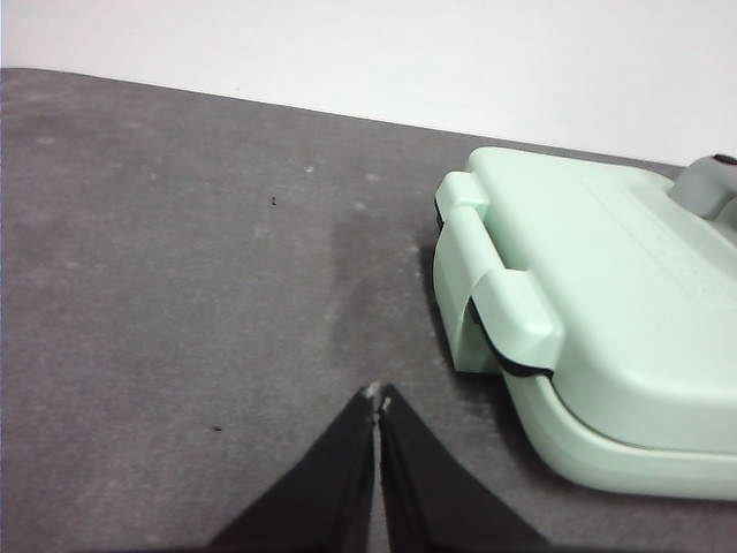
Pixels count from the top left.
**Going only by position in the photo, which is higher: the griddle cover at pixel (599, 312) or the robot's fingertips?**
the griddle cover at pixel (599, 312)

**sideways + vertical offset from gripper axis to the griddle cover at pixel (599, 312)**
right by 9.5 cm, down by 2.3 cm

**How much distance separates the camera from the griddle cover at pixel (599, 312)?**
roughly 22.7 cm

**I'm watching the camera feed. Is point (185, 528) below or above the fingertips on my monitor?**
below

